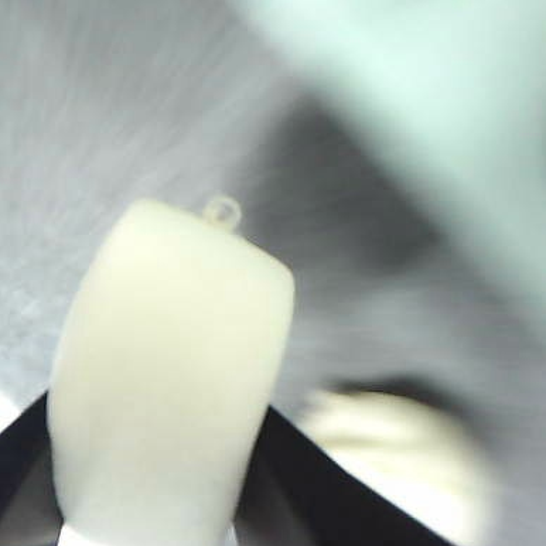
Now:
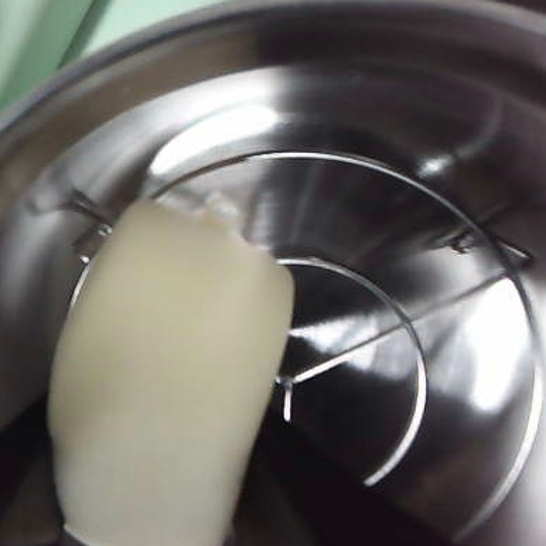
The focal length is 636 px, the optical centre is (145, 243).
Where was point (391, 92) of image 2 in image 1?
out of view
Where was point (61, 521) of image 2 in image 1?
on the gripper
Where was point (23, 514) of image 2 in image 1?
on the gripper
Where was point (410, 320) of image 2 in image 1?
out of view
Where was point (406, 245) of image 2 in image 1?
out of view
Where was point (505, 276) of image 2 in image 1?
out of view
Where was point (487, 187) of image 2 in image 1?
out of view
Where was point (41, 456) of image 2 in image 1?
on the gripper
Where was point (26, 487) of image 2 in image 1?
on the gripper
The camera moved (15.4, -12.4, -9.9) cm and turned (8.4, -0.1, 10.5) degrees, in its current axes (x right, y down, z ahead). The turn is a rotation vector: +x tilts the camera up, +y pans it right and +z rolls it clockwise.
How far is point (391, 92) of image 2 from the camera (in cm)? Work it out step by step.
Match in image 1: out of view, so can't triangulate
Estimated depth ≈ 12.4 cm
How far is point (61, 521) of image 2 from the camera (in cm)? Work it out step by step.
Match in image 1: it moves with the camera, so can't triangulate
Estimated depth ≈ 10.3 cm
